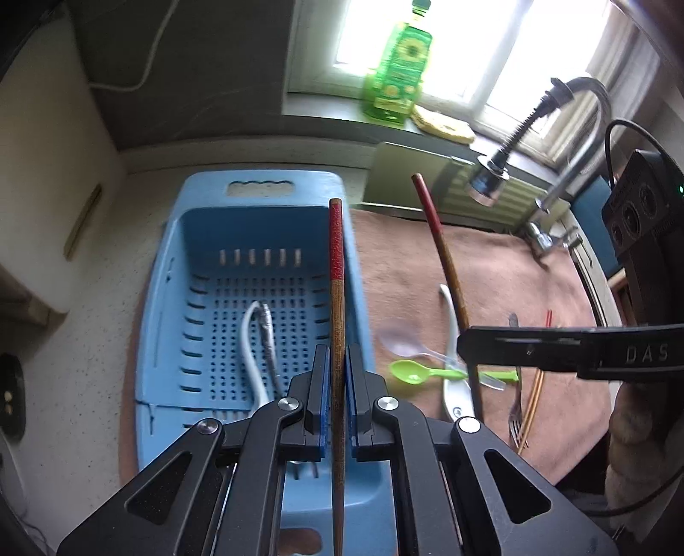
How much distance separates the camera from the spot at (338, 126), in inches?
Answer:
Maybe 14.3in.
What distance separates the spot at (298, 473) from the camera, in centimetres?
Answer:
Maybe 19.1cm.
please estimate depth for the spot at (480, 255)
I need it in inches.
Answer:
13.4in from the camera.
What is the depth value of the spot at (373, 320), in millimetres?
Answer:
Looks like 265mm.
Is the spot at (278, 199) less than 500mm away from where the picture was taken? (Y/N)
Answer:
Y.
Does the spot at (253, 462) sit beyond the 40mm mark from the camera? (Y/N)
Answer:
Y.
